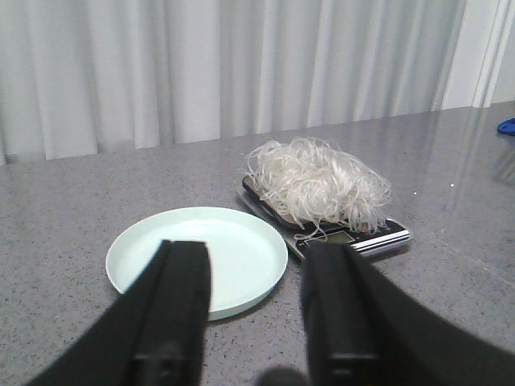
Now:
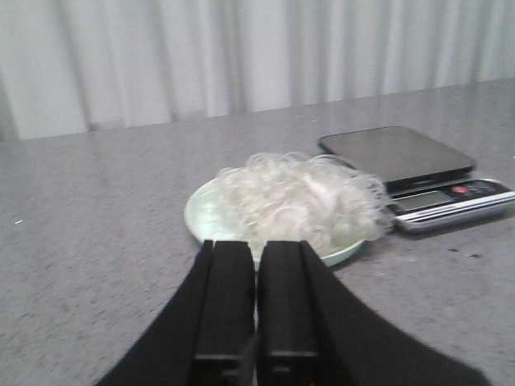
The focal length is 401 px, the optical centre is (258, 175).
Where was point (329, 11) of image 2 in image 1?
[255, 49]
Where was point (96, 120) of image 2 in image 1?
[14, 152]
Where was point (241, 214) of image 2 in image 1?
hidden
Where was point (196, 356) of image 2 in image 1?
on the gripper
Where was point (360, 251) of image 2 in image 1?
[273, 293]
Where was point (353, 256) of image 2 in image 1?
[266, 301]
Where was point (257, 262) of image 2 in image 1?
hidden
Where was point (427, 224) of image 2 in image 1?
hidden
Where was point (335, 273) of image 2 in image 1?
[249, 319]
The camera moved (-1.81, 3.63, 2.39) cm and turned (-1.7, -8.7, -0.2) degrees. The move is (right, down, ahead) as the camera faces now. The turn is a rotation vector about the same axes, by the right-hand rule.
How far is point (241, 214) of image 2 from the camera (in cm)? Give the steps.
Match in image 1: hidden, so can't triangulate
Depth ≈ 35.8 cm
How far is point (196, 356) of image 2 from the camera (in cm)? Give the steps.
Match in image 1: it moves with the camera, so can't triangulate
Depth ≈ 7.1 cm
